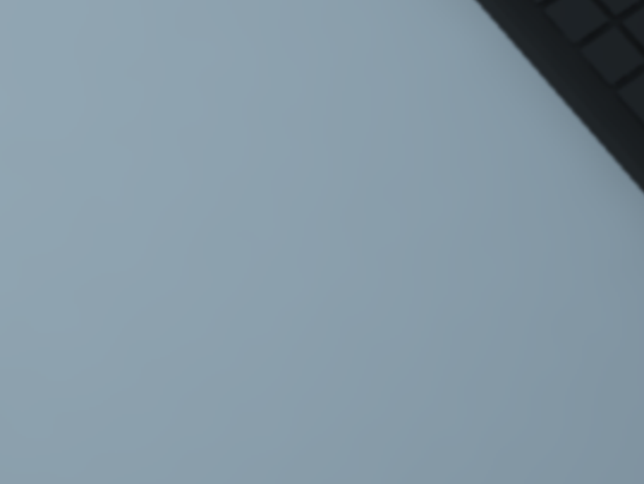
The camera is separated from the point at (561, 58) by 20.8 inches.
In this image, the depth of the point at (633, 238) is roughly 20.6 inches.
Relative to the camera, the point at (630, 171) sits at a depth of 20.7 inches.
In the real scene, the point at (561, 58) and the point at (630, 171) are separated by 1.8 inches, point to point.
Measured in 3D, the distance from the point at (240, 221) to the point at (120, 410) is 3.0 inches.
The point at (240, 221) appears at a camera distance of 20.2 inches.
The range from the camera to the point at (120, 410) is 19.1 inches.
